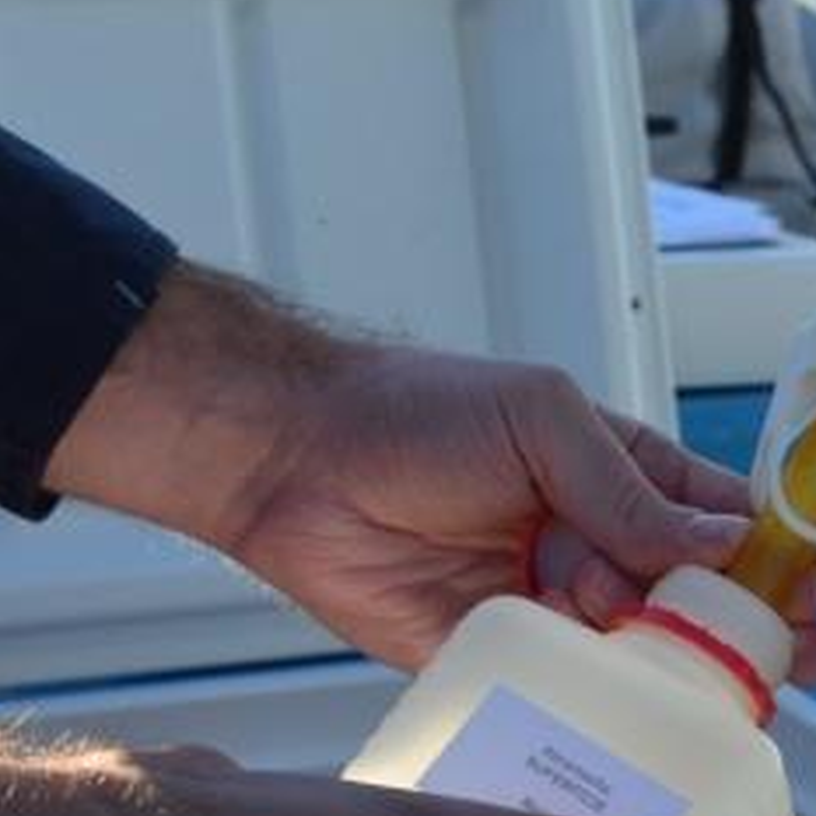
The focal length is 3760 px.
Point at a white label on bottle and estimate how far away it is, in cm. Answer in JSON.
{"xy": [548, 768], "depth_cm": 98.2}
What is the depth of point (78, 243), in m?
1.141
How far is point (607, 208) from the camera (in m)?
1.575
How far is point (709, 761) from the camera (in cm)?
98.8
